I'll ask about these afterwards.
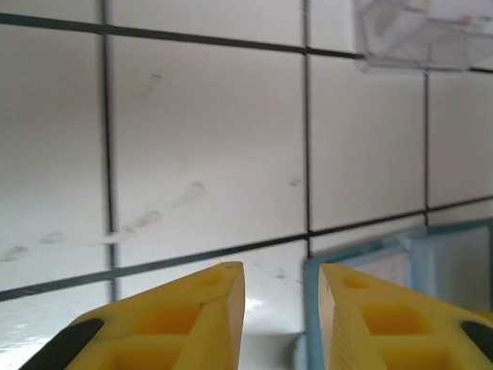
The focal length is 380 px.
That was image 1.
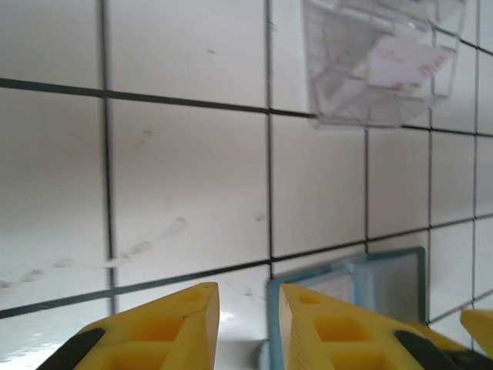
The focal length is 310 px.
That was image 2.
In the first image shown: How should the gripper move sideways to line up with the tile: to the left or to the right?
left
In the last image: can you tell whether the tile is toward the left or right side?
left
